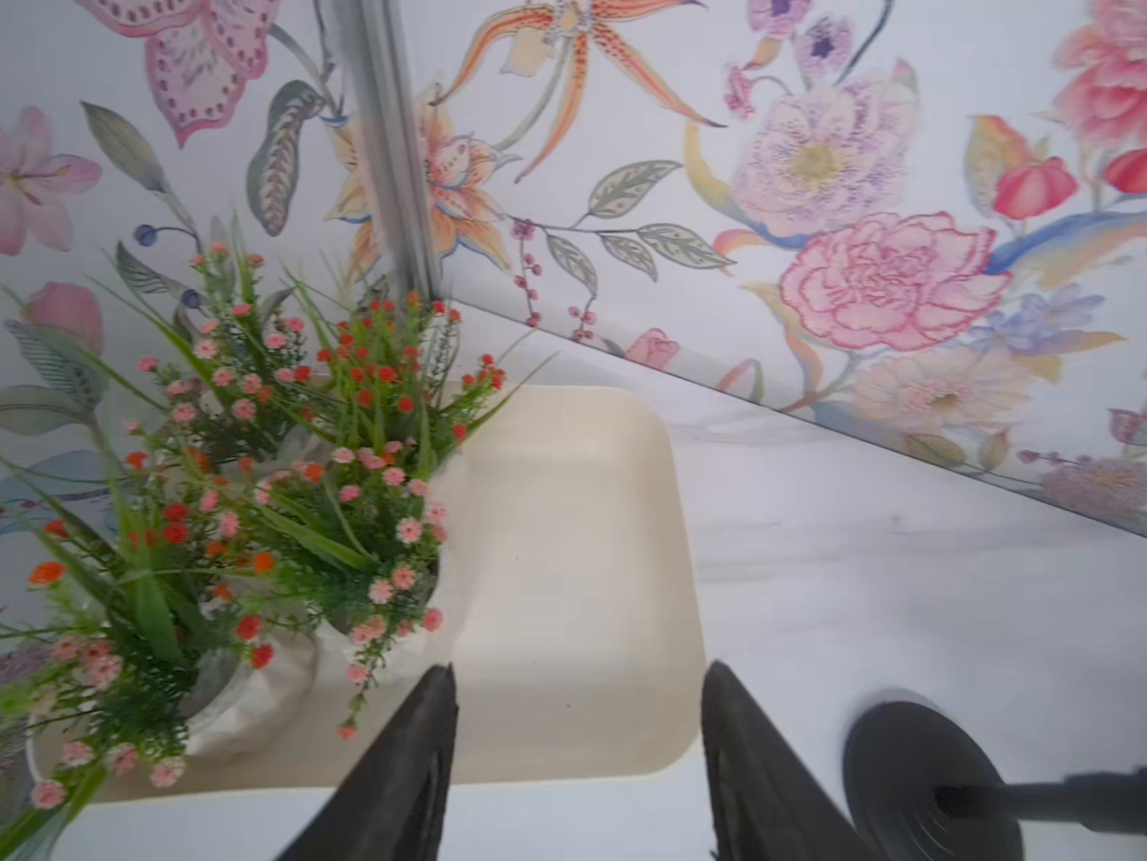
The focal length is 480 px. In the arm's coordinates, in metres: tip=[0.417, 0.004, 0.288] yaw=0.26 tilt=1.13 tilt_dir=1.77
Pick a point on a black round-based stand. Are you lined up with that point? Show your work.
Black round-based stand: at (910, 751)
Going straight down, the gripper lands at: (528, 777)
Error right in the image ≈ 0.263 m
Error up in the image ≈ 0.015 m
Image right, in the arm's axes = (cos(yaw), sin(yaw)) = (cos(0.26), sin(0.26)) = (0.966, 0.257)
Image up, in the arm's axes = (-sin(yaw), cos(yaw)) = (-0.257, 0.966)
Move = error right · image right + error up · image up = 0.263 · (0.966, 0.257) + 0.015 · (-0.257, 0.966) = (0.250, 0.082) m
Target = tip + move = (0.417, 0.004) + (0.250, 0.082) = (0.667, 0.086) m
Length of the move = √(0.250² + 0.082²) = 0.263 m
Lined up (within 0.02 m)? 0.263 ≥ 0.02, so no
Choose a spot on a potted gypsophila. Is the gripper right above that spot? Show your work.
Potted gypsophila: at (150, 647)
Going straight down, the gripper lands at: (528, 777)
Error right in the image ≈ -0.178 m
Error up in the image ≈ 0.038 m
Image right, in the arm's axes = (cos(yaw), sin(yaw)) = (cos(0.26), sin(0.26)) = (0.966, 0.257)
Image up, in the arm's axes = (-sin(yaw), cos(yaw)) = (-0.257, 0.966)
Move = error right · image right + error up · image up = -0.178 · (0.966, 0.257) + 0.038 · (-0.257, 0.966) = (-0.182, -0.009) m
Target = tip + move = (0.417, 0.004) + (-0.182, -0.009) = (0.235, -0.005) m
Length of the move = √((-0.182)² + (-0.009)²) = 0.182 m
Lined up (within 0.02 m)? 0.182 ≥ 0.02, so no
